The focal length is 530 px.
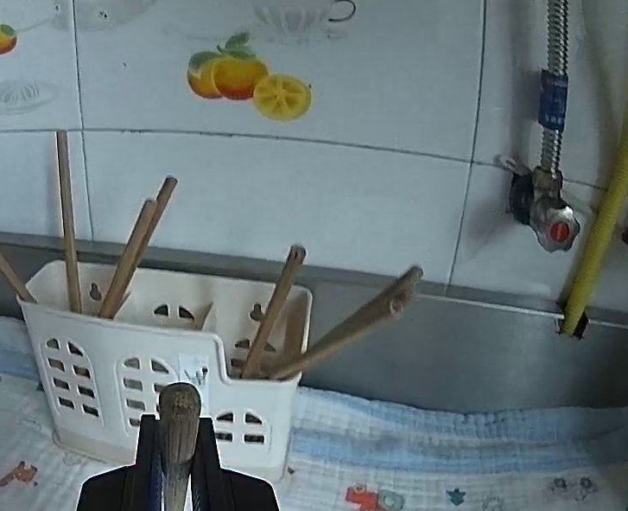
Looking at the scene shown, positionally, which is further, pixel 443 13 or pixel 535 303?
pixel 535 303

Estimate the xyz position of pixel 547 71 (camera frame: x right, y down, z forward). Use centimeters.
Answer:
(18.0, -13.4, 35.2)

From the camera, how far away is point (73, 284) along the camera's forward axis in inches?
14.19

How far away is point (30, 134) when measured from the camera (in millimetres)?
433

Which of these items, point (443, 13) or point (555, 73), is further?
point (443, 13)

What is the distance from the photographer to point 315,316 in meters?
0.457

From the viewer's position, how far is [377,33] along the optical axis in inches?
15.01

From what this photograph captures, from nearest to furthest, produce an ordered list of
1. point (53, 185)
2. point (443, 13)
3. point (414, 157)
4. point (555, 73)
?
point (555, 73) < point (443, 13) < point (414, 157) < point (53, 185)

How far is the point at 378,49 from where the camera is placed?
38.6 cm

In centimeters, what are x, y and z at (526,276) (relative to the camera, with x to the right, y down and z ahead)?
(19.2, 1.5, 45.0)

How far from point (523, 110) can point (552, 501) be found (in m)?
0.309

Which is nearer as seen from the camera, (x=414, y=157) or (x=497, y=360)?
(x=414, y=157)

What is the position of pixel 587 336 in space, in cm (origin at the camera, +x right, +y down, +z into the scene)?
(25.6, 6.5, 43.8)

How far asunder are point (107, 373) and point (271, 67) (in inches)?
10.25

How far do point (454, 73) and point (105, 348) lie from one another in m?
0.325

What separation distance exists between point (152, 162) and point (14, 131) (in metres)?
0.144

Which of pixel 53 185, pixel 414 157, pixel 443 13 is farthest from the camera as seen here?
pixel 53 185

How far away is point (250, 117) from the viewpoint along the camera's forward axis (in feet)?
1.367

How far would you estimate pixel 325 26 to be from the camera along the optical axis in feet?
1.255

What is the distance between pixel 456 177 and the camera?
42.2 cm

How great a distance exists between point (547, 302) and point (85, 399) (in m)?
0.396

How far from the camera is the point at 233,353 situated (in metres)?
0.382

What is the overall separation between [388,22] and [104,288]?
0.968 feet
